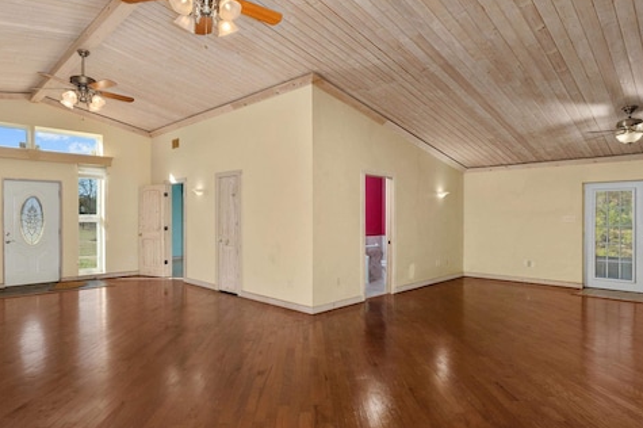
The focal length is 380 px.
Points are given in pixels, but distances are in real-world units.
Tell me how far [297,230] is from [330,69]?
2124 mm

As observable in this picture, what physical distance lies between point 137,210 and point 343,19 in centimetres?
649

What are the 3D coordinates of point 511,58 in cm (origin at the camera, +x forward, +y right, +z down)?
(409, 193, -160)

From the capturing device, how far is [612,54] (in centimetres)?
389

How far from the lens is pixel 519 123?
19.5 ft

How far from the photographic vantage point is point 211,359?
3.41 m

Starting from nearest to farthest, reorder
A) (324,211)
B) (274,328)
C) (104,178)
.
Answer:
(274,328), (324,211), (104,178)

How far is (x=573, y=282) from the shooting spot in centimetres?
747

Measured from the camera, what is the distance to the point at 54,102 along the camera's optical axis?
22.8 feet

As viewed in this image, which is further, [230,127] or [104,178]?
[104,178]

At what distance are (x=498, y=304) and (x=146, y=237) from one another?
6884 millimetres

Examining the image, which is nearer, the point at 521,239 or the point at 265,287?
the point at 265,287

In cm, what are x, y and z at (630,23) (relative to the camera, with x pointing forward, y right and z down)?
(342, 258, -160)

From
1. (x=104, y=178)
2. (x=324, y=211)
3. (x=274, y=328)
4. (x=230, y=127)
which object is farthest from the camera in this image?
(x=104, y=178)

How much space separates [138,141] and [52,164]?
5.84ft

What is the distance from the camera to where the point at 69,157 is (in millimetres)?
7128

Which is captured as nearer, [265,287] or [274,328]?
[274,328]

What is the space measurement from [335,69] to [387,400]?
3.70 metres

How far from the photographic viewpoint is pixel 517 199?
26.8ft

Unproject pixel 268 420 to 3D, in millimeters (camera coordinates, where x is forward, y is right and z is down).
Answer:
(2413, -350, 1334)

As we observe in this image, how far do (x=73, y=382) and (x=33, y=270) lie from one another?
530 centimetres

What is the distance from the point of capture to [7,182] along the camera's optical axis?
21.6 ft

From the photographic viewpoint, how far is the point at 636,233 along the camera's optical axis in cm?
704
